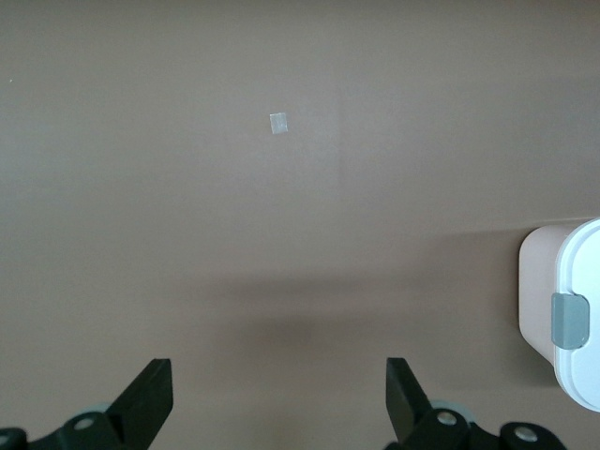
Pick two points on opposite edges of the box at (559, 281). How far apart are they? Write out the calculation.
Real span ≈ 20.4 cm
Opposite edges: (559, 225), (559, 382)
Span in the image = 382 − 225 = 157 px
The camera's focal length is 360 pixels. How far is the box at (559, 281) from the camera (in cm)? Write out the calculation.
Distance = focal length × real span / span in the image = 360 × 20.4 / 157 = 46.8 cm
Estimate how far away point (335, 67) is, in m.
0.543
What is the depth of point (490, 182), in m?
0.562
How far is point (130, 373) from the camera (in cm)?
61.0
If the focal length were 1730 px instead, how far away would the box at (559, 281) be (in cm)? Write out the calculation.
Distance = focal length × real span / span in the image = 1730 × 20.4 / 157 = 224.8 cm
